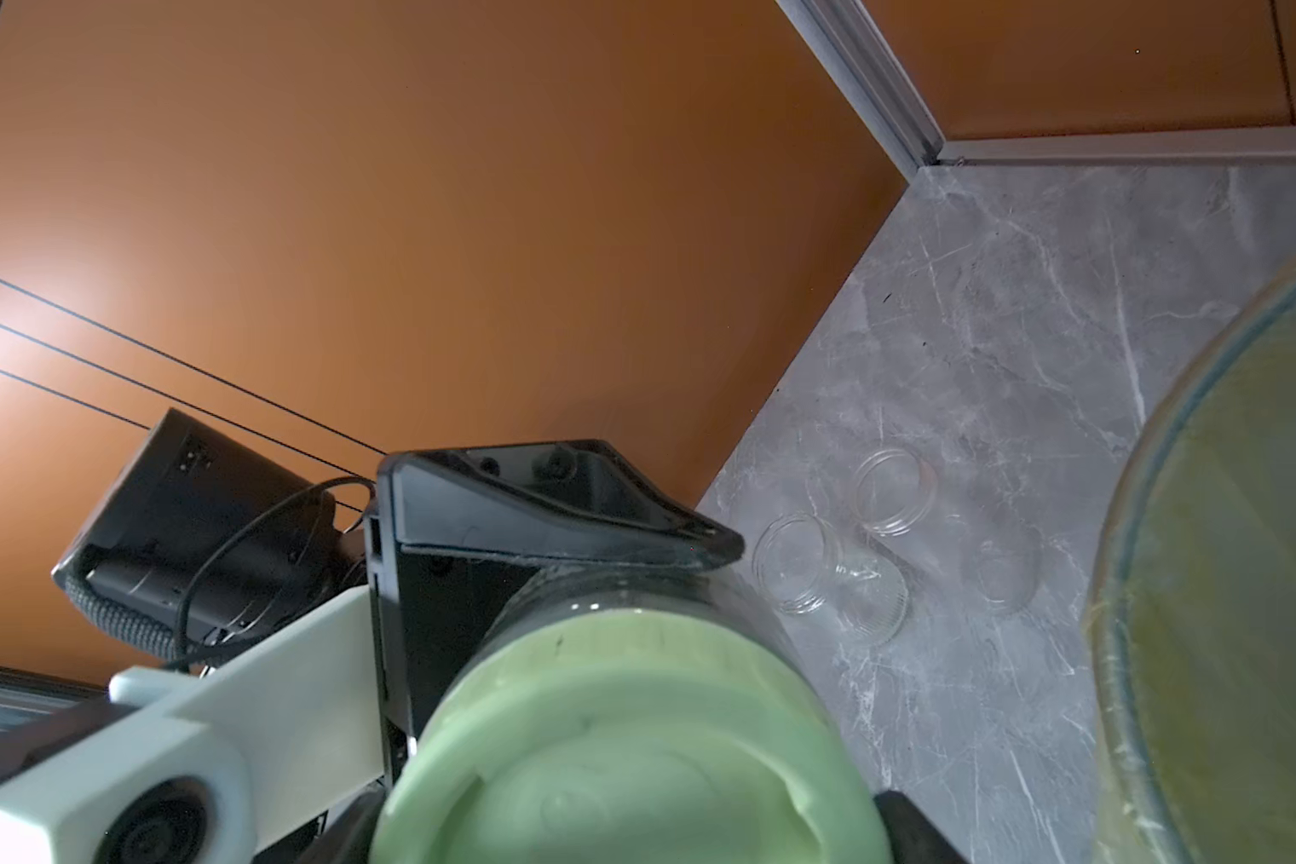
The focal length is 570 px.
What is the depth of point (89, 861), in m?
0.091
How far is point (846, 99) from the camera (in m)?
0.663
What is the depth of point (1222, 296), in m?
0.406
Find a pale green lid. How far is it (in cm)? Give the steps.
Pixel: (629, 849)
Edges: (383, 815), (877, 815)
Size in pixels = 877 − 383 = 494 px
Actual size ≈ 7.1 cm
Distance = focal length × actual size ÷ size in pixels = 570 × 7.1 ÷ 494 = 8.2 cm
